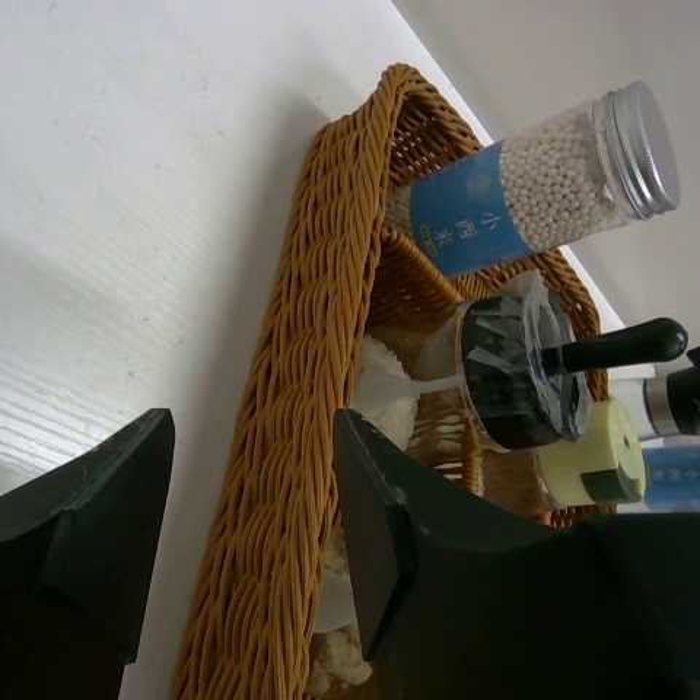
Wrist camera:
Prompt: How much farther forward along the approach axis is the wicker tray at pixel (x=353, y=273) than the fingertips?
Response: 0.090 m

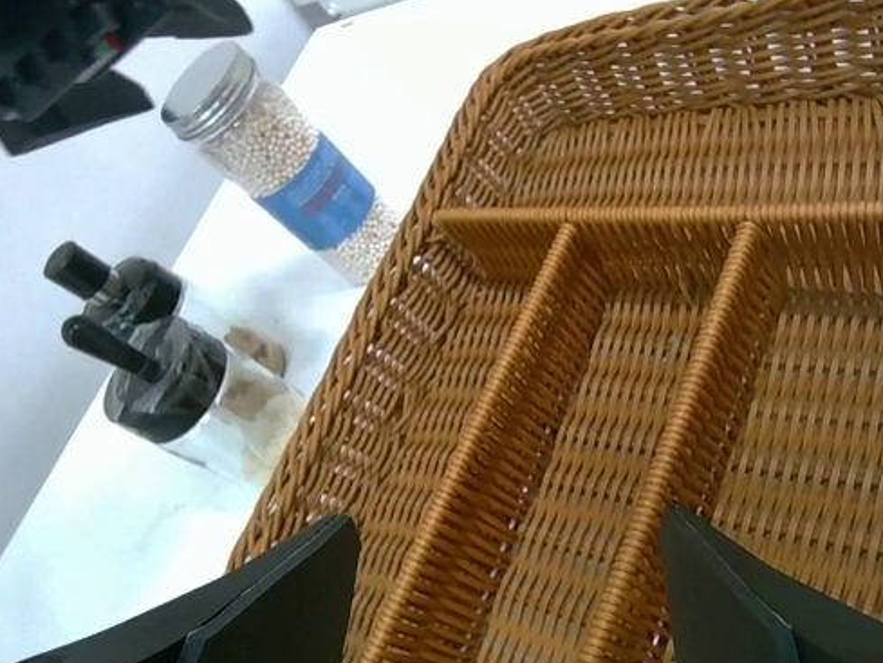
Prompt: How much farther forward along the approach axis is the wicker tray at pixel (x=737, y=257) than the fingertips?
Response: 0.137 m

